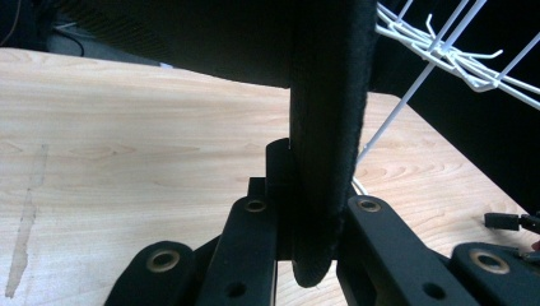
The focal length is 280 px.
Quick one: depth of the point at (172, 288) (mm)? 49 mm
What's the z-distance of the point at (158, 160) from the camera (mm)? 310 mm
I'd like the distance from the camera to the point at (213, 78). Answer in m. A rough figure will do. 0.48 m
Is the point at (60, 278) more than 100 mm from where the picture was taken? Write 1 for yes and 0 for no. 1
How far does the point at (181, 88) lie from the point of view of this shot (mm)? 426 mm
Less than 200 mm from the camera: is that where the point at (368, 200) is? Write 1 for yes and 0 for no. 1
